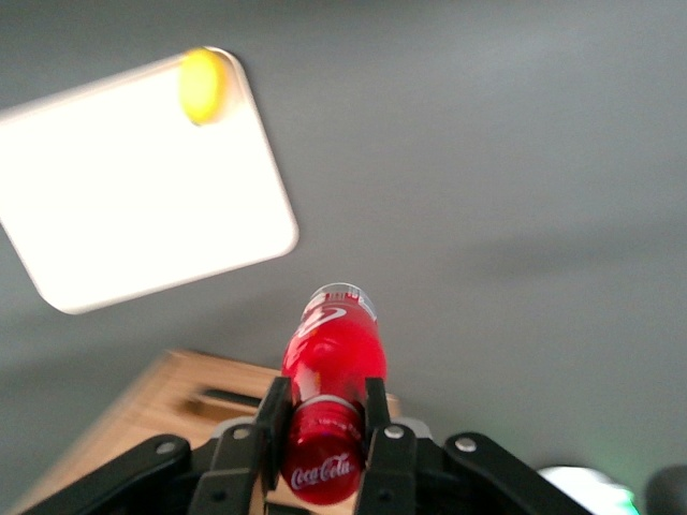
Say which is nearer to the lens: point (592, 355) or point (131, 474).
Point (131, 474) sits closer.

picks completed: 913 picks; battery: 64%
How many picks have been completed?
913 picks have been completed.

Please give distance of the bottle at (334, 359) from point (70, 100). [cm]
Close to 54.0 cm.

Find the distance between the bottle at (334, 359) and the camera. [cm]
15.8 cm from the camera.

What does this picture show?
A black robot gripper holds a red Coca-Cola bottle above a grey surface, with a wooden object beneath it and a white rounded rectangular item with a yellow object on it to the upper left.

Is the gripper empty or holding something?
Holding something

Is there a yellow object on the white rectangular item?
Yes, a yellow object sits near one corner of it.

